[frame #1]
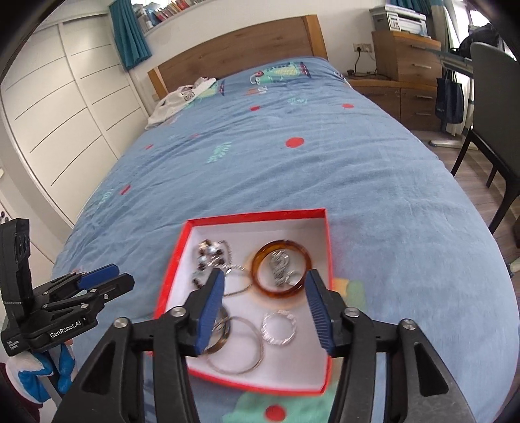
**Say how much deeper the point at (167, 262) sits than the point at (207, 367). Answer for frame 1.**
about 11.2 cm

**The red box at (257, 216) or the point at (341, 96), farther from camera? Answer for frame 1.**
the point at (341, 96)

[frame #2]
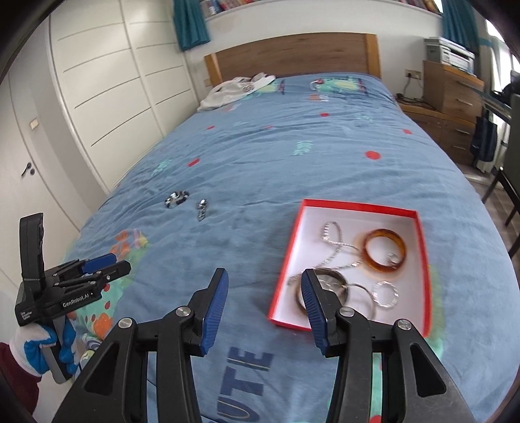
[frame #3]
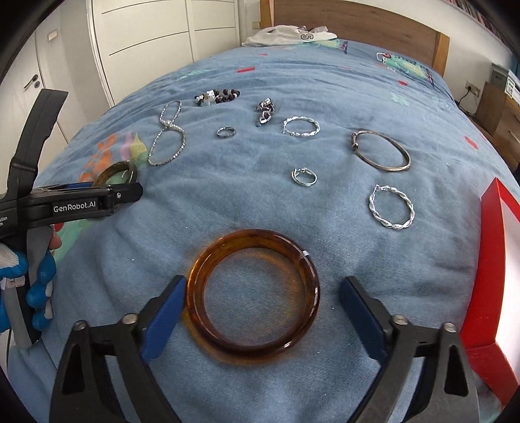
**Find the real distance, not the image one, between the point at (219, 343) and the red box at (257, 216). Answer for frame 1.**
about 16.7 cm

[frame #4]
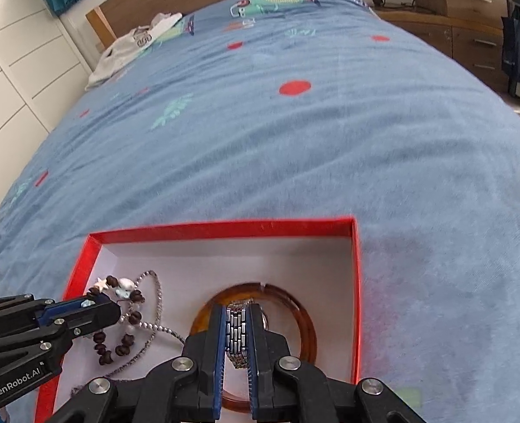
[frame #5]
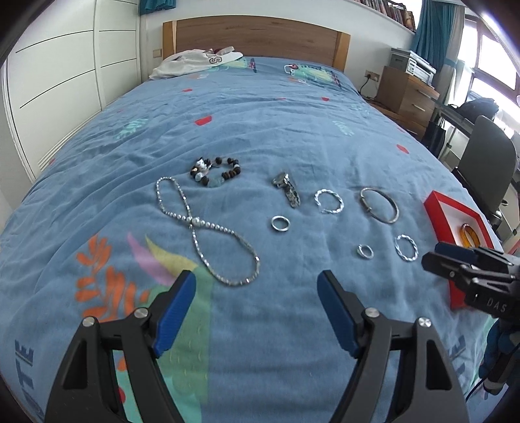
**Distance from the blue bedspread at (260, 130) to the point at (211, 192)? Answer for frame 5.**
about 18.7 cm

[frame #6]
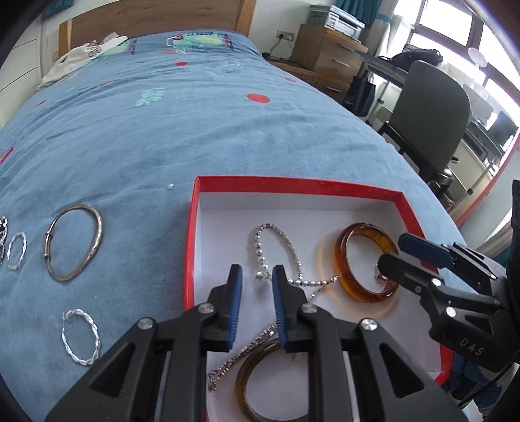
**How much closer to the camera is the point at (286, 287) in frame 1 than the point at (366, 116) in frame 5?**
38.9 cm

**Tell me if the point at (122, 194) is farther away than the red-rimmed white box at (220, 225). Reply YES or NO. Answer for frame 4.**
YES

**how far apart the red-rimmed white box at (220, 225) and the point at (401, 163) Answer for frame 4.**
about 14.6 cm

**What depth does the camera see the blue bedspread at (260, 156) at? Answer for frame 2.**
about 54.3 cm

